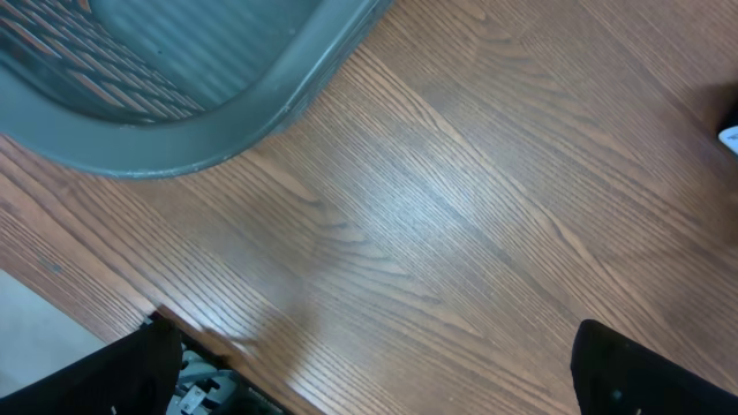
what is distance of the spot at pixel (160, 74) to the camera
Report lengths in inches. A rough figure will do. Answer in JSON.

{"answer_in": 15}

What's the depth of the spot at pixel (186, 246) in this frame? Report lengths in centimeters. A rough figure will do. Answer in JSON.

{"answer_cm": 40}

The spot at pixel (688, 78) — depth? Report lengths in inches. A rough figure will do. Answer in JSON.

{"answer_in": 18}

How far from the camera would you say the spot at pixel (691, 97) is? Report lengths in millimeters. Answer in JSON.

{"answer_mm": 456}

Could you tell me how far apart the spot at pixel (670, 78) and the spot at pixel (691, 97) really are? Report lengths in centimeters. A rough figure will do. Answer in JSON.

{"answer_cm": 4}

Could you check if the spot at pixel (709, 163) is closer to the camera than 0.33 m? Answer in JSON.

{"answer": false}

